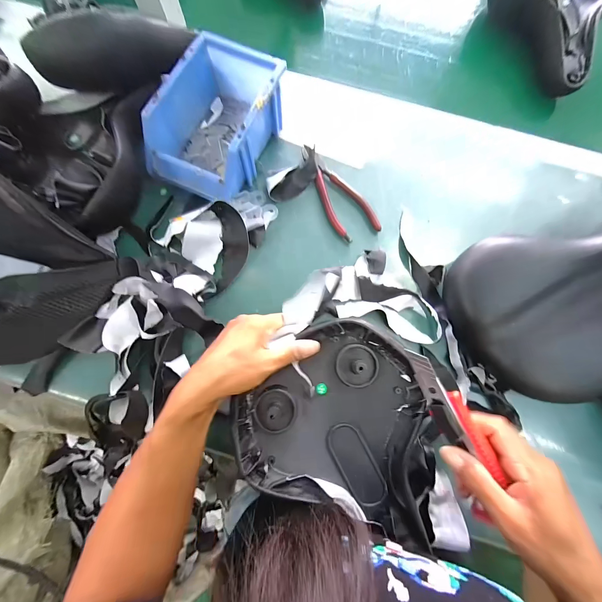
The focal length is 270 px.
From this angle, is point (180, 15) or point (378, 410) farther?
point (180, 15)

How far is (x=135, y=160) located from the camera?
32.9 centimetres

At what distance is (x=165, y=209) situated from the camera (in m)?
0.36

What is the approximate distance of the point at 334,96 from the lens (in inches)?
16.68

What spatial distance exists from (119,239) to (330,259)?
27.7 centimetres

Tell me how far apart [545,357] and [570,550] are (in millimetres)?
166

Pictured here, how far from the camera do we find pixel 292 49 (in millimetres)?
794

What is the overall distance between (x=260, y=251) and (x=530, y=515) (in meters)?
0.34

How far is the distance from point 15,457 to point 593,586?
898 mm

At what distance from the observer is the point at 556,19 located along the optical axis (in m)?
0.40

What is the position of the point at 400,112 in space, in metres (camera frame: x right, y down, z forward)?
(0.158, -0.299, 0.432)

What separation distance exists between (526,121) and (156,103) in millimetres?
625

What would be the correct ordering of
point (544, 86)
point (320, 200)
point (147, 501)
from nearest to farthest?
1. point (147, 501)
2. point (320, 200)
3. point (544, 86)

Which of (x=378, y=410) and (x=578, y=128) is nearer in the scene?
(x=378, y=410)

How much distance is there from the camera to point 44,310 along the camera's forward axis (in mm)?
279

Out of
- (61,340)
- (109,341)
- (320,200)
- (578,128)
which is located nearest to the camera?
(61,340)

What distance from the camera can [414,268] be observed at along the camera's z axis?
348 mm

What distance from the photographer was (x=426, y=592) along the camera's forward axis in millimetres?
156

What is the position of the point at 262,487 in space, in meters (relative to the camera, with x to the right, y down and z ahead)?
(-0.033, 0.161, 0.236)

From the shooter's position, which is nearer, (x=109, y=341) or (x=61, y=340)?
(x=61, y=340)

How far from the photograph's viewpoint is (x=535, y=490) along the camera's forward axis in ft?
0.63

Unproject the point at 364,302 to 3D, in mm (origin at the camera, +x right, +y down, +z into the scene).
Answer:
(78, 2, 336)

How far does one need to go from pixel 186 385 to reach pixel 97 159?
271 millimetres
